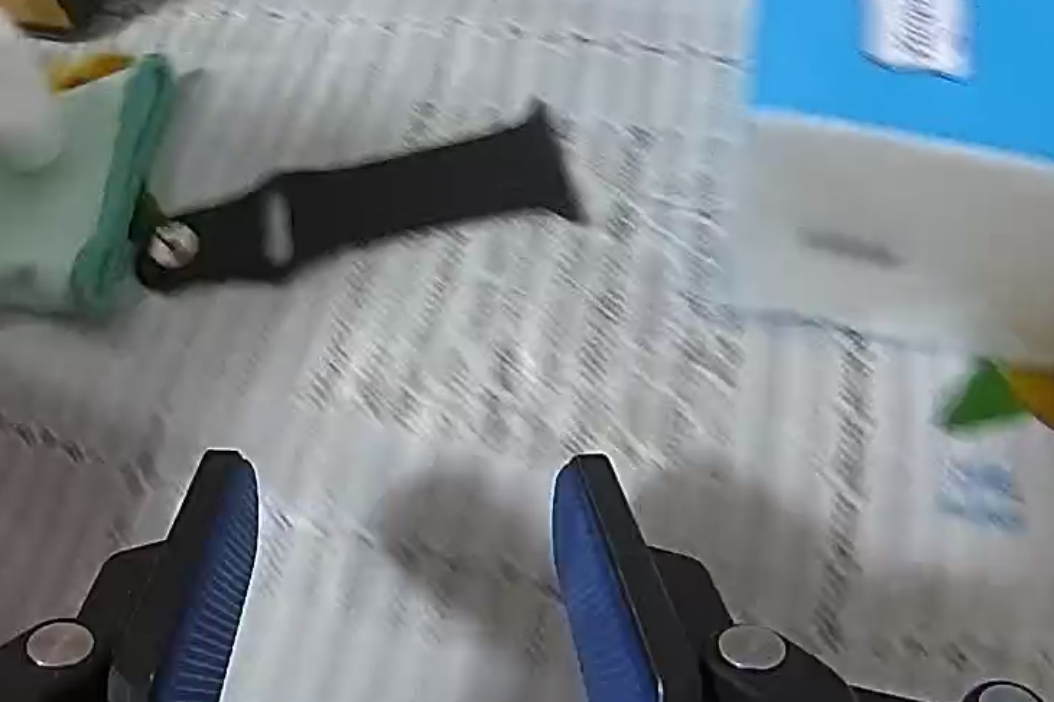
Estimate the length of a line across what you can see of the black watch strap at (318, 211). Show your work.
Physical size ≈ 9.3 cm
Edges: (138, 249), (566, 160)
Size in the image = √((566 - 138)² + (249 - 160)²) = 437 px
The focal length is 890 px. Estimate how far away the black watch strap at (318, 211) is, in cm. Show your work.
Depth = focal length · physical size / size in the image = 890 · 9.3 / 437 = 18.9 cm
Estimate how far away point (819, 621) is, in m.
0.122
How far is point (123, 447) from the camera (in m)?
0.165
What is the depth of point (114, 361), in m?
0.175
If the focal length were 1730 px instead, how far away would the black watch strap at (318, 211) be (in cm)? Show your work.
Depth = focal length · physical size / size in the image = 1730 · 9.3 / 437 = 36.8 cm
